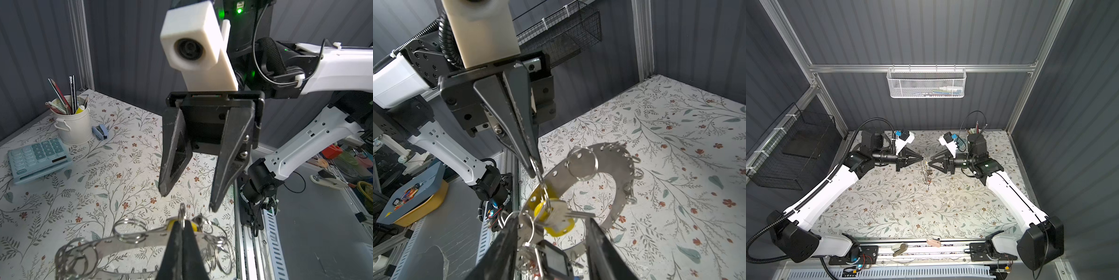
<question>How far off is the small blue stapler at [100, 132] from whoever took this picture in centimeters?</question>
<answer>53.4 cm</answer>
<question>83 cm — is the pale blue calculator at [38, 159] closer than that to the camera?</question>
<answer>yes</answer>
<question>delta depth the surface at [324, 218] vs the surface at [367, 14] in centimeters?</question>
<answer>11.8 cm</answer>
<question>Between the surface at [295, 183] and the surface at [270, 72], which is further from where the shot was taken?</question>
<answer>the surface at [295, 183]</answer>
<question>Is the surface at [352, 231] or is the surface at [317, 86] the farther one from the camera?</question>
<answer>the surface at [352, 231]</answer>
<question>For the log: distance between the surface at [324, 218] and the pale blue calculator at [38, 159] in centimeters?</question>
<answer>93.7 cm</answer>
<question>In this photo, does the surface at [285, 81] lie less than 40 cm from the point the shot was taken from?</question>
<answer>yes</answer>
<question>Measure the straight-line distance from the surface at [270, 72] to the small blue stapler at [100, 132]. In centimeters, please.</question>
<answer>52.6 cm</answer>
